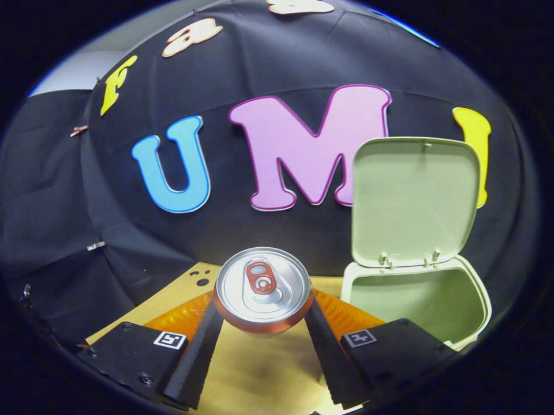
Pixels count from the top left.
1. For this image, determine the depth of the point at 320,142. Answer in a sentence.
In camera coordinates, the point at 320,142 has a depth of 352 millimeters.
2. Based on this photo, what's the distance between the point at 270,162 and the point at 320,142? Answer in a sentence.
The real-world distance between the point at 270,162 and the point at 320,142 is approximately 122 millimeters.
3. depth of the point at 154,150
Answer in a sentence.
The estimated depth of the point at 154,150 from the camera is 451 millimeters.
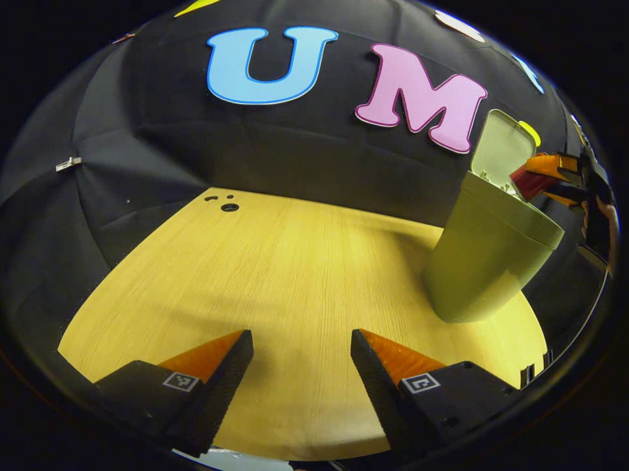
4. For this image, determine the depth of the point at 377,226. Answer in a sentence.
In camera coordinates, the point at 377,226 has a depth of 660 millimeters.
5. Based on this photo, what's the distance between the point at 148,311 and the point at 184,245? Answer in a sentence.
The real-world distance between the point at 148,311 and the point at 184,245 is approximately 210 millimeters.
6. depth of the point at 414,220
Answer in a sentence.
The estimated depth of the point at 414,220 from the camera is 706 millimeters.
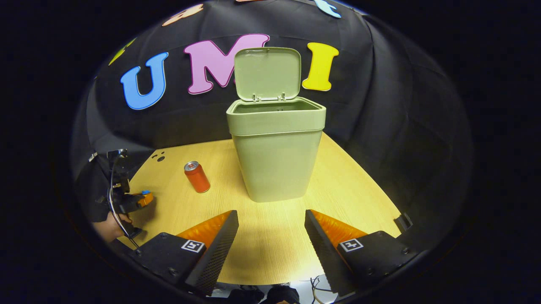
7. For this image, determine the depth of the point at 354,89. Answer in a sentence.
In camera coordinates, the point at 354,89 has a depth of 543 millimeters.
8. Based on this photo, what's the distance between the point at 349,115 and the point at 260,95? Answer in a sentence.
The real-world distance between the point at 349,115 and the point at 260,95 is approximately 587 millimeters.
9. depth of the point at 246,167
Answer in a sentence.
The estimated depth of the point at 246,167 from the camera is 293 millimeters.
